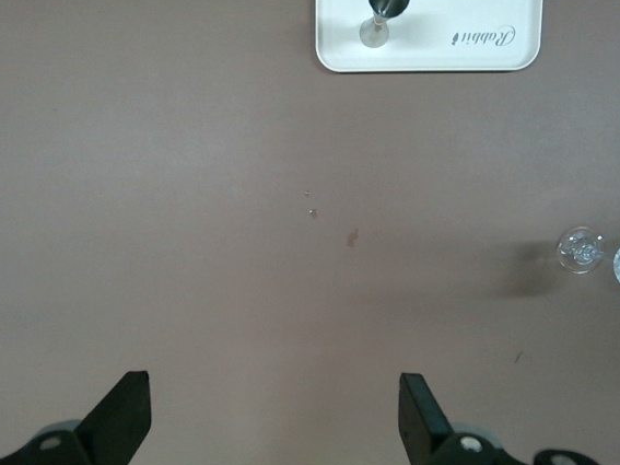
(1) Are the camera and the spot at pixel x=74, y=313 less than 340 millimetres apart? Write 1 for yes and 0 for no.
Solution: 0
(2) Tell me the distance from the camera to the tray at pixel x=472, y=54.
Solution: 597 millimetres
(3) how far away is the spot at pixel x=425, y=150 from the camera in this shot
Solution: 614 millimetres
